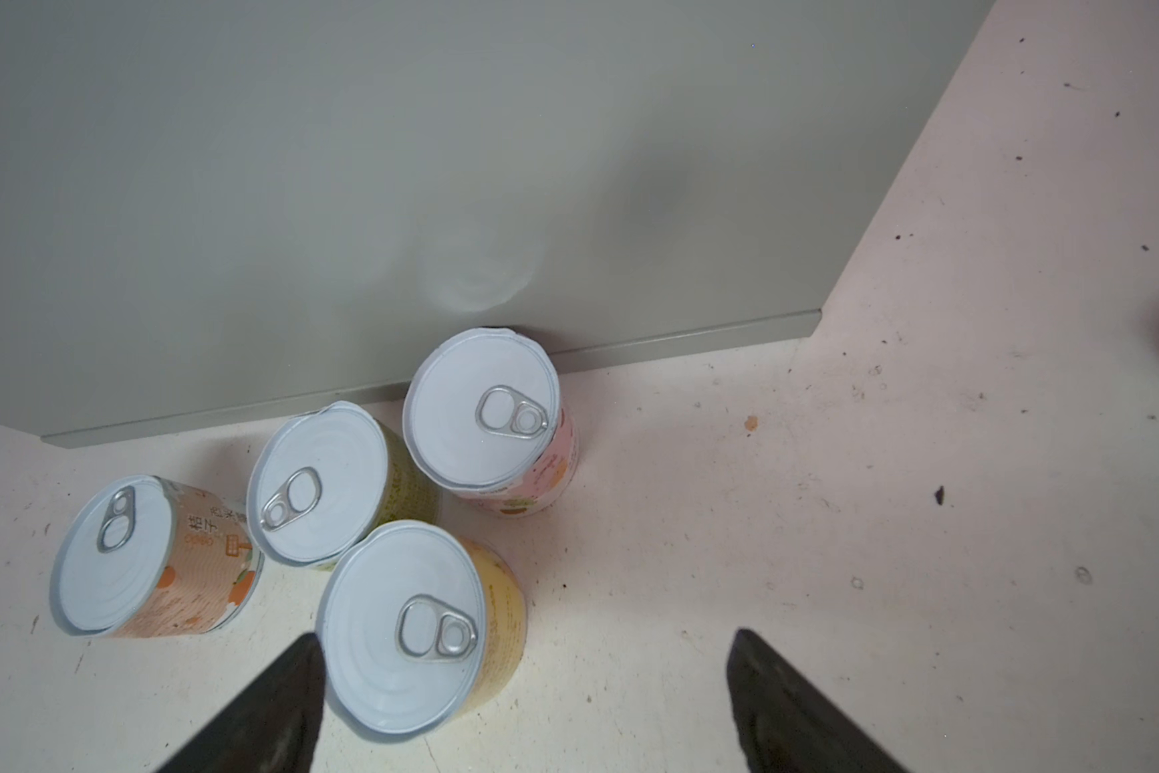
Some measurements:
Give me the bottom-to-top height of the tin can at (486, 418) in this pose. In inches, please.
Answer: 2.4 in.
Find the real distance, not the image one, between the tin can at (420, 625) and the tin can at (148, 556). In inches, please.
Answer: 6.1 in.
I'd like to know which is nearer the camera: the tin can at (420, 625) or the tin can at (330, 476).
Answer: The tin can at (420, 625).
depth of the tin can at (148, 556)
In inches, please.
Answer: 8.8 in.
